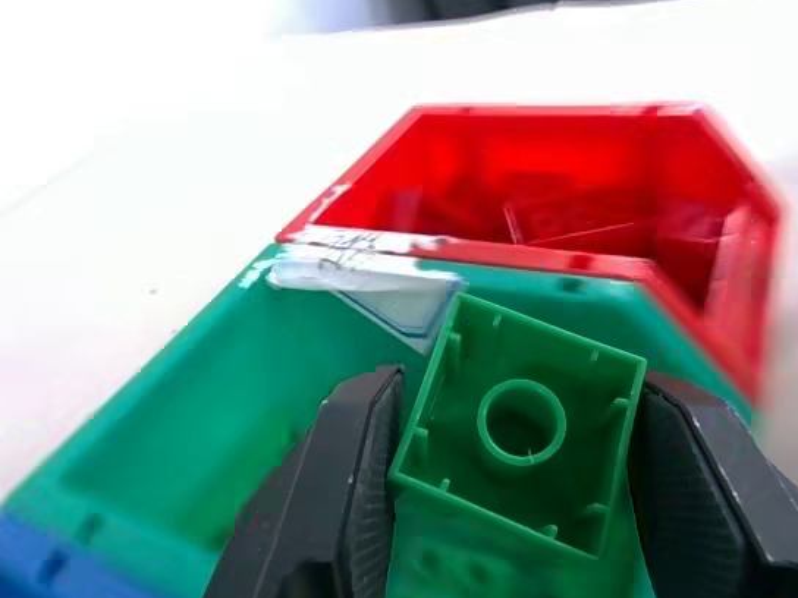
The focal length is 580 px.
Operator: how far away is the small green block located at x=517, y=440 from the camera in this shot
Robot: about 96 mm
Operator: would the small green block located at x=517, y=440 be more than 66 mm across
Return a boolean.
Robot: false
